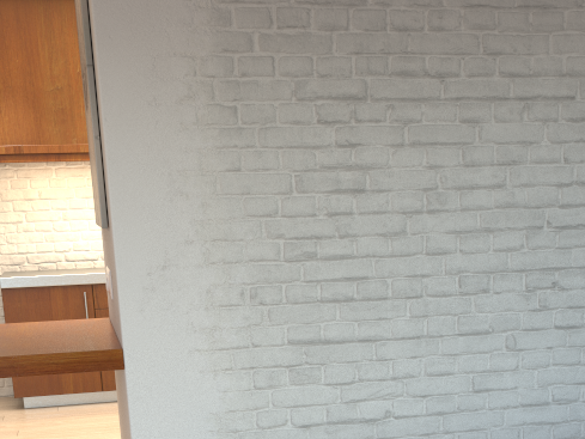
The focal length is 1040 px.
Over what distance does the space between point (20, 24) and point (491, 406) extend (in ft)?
15.6

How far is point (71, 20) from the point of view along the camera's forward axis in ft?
24.7

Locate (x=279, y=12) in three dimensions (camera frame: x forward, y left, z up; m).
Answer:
(3.71, 0.04, 0.65)

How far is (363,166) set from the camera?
378 centimetres

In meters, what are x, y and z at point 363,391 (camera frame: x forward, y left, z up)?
(3.79, -0.26, -0.61)

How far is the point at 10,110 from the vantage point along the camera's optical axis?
7460 millimetres

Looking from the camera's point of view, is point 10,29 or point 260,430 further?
point 10,29

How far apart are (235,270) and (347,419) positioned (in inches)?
26.5

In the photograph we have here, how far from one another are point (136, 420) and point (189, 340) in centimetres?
34

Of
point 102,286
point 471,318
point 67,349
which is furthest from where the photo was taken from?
point 102,286

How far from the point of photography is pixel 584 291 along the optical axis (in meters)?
3.97

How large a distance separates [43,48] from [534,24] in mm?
4394

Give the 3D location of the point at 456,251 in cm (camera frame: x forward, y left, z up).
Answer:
(386, -59, -11)

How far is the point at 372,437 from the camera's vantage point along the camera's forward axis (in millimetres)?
3804

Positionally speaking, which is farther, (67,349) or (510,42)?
(510,42)

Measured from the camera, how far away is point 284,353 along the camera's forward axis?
3729mm

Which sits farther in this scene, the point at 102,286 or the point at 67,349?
the point at 102,286

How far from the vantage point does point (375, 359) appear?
3.80 meters

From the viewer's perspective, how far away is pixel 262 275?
146 inches

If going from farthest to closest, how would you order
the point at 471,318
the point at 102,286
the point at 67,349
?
the point at 102,286, the point at 471,318, the point at 67,349

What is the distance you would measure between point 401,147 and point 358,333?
66 cm

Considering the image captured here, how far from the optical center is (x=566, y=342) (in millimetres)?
3957

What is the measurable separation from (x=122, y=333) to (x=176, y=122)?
713mm
